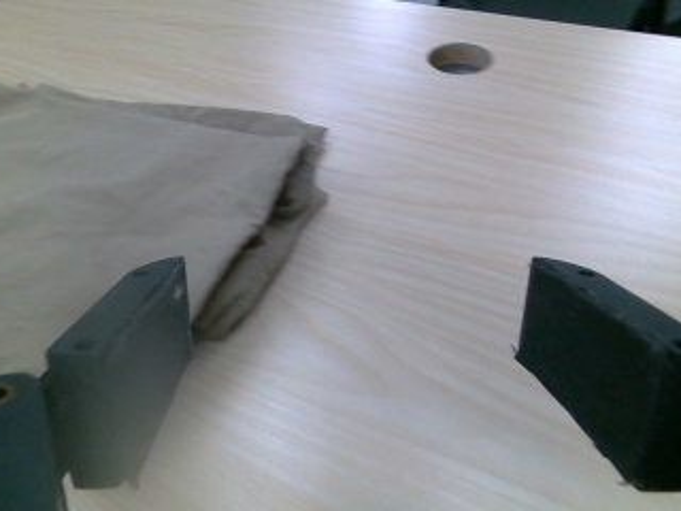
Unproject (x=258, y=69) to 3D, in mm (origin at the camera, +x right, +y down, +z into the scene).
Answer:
(-68, -153, 375)

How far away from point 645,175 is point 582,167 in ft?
0.110

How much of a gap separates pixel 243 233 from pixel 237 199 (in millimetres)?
28

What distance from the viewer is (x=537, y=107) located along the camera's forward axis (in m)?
0.319

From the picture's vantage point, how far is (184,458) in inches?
7.16

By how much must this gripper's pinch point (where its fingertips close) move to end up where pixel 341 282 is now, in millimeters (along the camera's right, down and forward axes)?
(-2, 7, 121)

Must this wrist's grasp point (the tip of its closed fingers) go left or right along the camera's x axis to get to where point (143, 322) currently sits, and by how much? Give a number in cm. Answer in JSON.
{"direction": "left", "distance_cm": 3.4}

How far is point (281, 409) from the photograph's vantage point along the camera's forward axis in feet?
0.635

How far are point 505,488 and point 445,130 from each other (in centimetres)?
21.6

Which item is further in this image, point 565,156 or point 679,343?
point 565,156

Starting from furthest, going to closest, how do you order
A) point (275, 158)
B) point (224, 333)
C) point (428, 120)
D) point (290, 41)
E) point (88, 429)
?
1. point (290, 41)
2. point (428, 120)
3. point (275, 158)
4. point (224, 333)
5. point (88, 429)

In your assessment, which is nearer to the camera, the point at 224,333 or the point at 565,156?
the point at 224,333

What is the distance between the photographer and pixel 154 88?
1.206 feet

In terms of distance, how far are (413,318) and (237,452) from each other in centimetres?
9.7

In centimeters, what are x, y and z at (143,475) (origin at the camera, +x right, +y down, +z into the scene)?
(-7.8, 8.7, 17.8)

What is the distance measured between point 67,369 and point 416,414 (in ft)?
0.506

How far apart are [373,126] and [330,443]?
21.1 centimetres

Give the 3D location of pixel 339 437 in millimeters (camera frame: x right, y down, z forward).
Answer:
(-1, 73, 185)

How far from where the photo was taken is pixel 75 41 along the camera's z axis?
434mm

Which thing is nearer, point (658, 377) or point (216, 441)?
point (658, 377)

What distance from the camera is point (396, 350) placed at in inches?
8.22

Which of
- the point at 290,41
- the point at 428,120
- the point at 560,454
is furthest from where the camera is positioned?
the point at 290,41

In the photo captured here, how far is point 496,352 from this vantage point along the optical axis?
206 mm

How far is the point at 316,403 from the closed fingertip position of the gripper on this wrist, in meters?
0.100

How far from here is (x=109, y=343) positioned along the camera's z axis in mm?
64

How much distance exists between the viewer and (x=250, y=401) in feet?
0.644

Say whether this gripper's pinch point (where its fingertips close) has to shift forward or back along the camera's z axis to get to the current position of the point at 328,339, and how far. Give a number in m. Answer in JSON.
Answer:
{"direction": "forward", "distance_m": 0.101}
